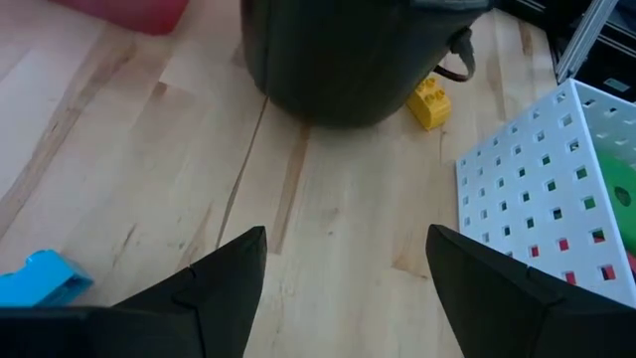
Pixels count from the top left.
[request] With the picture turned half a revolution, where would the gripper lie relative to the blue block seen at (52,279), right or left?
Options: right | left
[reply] left
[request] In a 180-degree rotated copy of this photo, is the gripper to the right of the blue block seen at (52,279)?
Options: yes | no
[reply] no
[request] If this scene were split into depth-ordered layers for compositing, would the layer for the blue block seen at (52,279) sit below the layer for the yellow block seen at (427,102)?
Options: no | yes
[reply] no
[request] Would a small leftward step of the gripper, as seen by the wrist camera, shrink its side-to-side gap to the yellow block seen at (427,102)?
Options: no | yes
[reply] no
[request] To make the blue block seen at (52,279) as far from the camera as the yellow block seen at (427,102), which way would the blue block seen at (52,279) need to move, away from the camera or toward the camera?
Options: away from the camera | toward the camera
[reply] away from the camera
